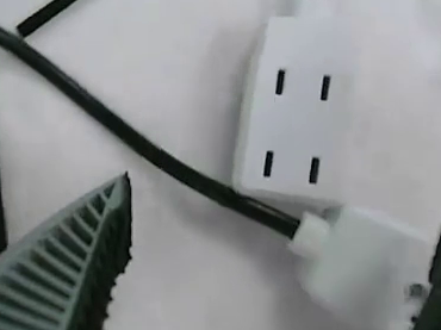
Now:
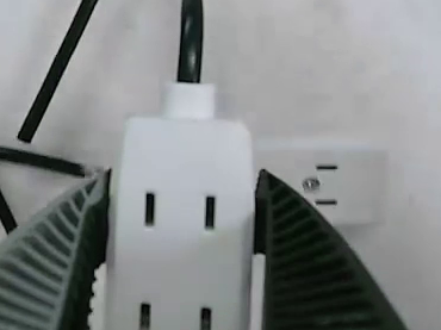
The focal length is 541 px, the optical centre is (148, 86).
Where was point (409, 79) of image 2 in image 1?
out of view
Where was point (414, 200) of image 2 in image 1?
out of view
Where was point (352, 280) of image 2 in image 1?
on the gripper
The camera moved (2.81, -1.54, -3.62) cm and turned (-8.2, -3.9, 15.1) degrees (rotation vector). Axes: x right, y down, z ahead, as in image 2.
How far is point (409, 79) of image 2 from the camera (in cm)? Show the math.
Same point in image 1: out of view, so can't triangulate
Estimated depth ≈ 17.1 cm
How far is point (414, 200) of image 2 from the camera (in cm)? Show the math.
Same point in image 1: out of view, so can't triangulate
Estimated depth ≈ 18.1 cm
